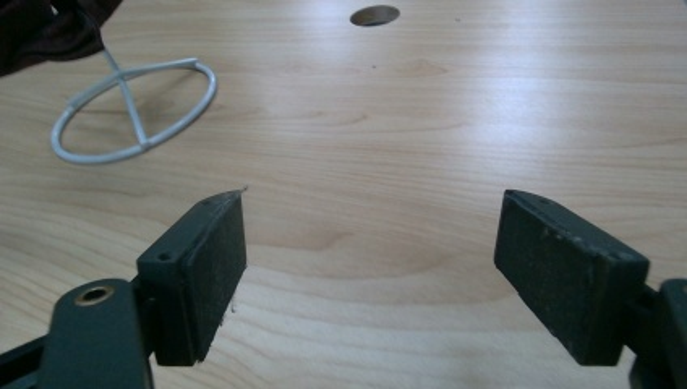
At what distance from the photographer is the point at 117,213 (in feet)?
0.704

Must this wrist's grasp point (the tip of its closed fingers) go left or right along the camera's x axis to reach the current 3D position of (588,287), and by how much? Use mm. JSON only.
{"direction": "right", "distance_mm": 39}

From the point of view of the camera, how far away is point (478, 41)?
281 millimetres

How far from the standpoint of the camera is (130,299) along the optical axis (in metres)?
0.061

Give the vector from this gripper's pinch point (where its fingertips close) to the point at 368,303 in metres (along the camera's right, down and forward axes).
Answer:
(0.002, 0.041, 0.041)

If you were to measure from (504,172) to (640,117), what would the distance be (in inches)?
3.54

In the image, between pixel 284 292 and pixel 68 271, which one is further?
pixel 68 271

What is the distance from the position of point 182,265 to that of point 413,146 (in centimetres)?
16.8

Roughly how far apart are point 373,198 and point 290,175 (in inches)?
2.12

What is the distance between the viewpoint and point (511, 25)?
292 mm

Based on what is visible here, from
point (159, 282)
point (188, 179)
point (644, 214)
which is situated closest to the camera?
point (159, 282)

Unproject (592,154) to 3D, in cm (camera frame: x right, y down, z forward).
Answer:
(13.4, -2.1, 18.9)

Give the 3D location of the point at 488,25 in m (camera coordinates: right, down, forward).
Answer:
(0.123, -0.143, 0.296)

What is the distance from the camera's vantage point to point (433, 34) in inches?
11.83

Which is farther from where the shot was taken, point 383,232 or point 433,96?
point 433,96

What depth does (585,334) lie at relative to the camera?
0.225 feet

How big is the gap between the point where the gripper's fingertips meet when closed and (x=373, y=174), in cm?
9.2

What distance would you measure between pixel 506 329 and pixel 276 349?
0.093 metres

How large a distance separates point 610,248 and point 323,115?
0.202 metres

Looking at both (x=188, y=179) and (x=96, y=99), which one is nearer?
(x=188, y=179)

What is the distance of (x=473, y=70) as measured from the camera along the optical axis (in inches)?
10.03

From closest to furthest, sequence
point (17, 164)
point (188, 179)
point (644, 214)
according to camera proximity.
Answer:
point (644, 214) < point (188, 179) < point (17, 164)

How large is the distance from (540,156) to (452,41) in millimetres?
142

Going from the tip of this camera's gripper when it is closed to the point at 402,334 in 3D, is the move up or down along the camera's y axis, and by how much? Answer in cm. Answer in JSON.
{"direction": "down", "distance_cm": 5.1}

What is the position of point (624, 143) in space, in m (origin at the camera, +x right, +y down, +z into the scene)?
(0.153, -0.028, 0.190)

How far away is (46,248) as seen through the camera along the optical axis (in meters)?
0.204

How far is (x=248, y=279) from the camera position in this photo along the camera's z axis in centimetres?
17.1
